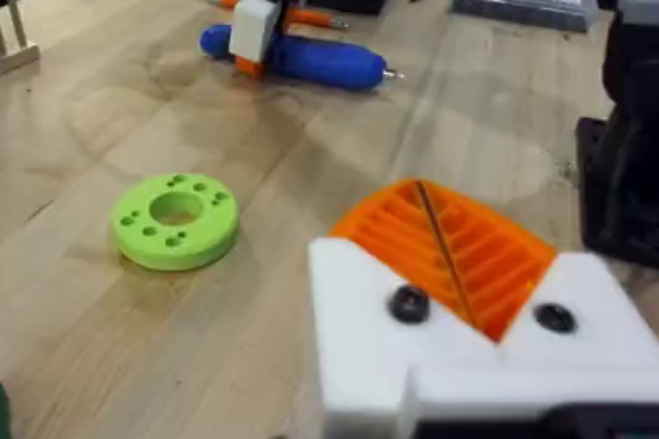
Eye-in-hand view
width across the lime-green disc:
9cm
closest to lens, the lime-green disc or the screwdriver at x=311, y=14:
the lime-green disc
